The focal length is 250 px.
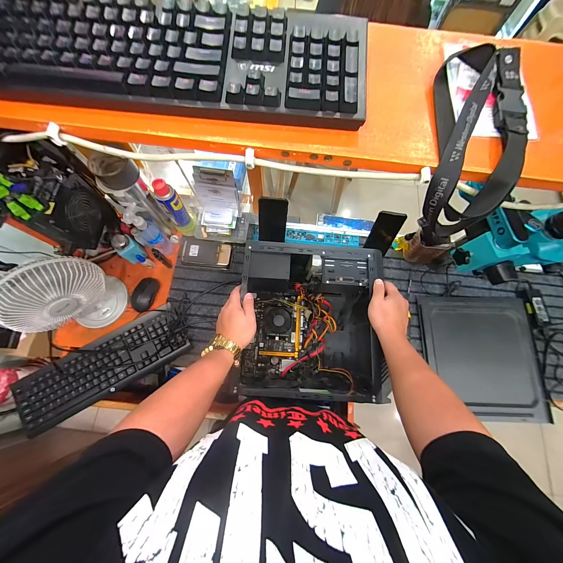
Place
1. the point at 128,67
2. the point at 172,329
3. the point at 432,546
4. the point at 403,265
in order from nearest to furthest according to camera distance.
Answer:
1. the point at 432,546
2. the point at 128,67
3. the point at 172,329
4. the point at 403,265

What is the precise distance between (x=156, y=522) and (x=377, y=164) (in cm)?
39.5

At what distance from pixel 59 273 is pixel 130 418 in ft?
1.214

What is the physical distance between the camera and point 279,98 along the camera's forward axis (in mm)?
255

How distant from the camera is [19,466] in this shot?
100.8cm

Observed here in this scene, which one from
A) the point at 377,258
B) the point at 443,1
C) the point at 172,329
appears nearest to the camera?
the point at 377,258

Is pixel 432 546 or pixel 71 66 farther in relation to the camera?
pixel 71 66

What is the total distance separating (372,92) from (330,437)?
45.8 centimetres

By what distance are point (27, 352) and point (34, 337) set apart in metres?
0.071

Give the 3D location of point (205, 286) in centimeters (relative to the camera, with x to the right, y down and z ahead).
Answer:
(-22.9, 1.6, 73.7)

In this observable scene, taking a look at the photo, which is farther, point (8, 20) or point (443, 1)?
point (443, 1)

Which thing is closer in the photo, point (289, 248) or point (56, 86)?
point (56, 86)

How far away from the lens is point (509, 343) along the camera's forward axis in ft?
2.316

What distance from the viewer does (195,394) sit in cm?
38.2

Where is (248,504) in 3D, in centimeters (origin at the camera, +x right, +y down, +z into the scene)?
(-2.9, 19.6, 21.6)

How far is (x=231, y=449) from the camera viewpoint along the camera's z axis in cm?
29.2

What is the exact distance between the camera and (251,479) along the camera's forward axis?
24.7 centimetres

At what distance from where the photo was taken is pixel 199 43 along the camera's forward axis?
0.842 ft

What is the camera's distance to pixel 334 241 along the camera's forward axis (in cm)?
78.8

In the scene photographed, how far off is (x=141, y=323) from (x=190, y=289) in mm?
161

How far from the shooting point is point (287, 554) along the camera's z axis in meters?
0.190

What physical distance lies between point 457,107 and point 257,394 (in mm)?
554

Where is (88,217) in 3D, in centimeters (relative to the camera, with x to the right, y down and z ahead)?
(-50.4, -16.7, 64.0)
